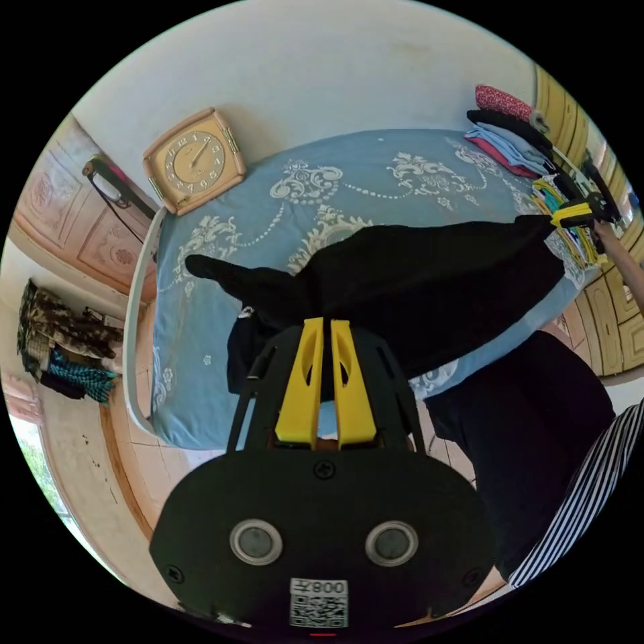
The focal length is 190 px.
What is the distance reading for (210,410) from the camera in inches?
14.55

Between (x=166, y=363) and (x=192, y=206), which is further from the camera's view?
(x=192, y=206)

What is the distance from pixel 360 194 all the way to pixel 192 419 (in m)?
0.772

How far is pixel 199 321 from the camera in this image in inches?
17.26

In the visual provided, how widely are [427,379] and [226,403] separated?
0.426 meters

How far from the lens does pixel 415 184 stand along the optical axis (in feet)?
1.515

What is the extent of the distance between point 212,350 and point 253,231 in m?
0.358

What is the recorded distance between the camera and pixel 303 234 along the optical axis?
45.7cm

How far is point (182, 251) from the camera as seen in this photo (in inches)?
21.31

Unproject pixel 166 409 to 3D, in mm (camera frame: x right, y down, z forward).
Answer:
(-447, 227, 379)

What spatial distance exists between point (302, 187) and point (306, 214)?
0.142m

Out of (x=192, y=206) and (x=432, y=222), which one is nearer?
(x=432, y=222)

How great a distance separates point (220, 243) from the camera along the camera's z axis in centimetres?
50.9

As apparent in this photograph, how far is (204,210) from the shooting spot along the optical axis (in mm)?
581

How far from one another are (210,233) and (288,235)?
31.7cm

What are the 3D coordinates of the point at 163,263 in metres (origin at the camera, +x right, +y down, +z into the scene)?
(-0.651, -0.260, 0.549)

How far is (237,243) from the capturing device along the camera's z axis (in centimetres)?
49.2

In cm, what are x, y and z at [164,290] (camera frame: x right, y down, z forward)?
(-57.3, -13.3, 50.8)

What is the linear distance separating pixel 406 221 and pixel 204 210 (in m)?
0.764

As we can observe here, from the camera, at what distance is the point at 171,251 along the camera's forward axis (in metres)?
0.557
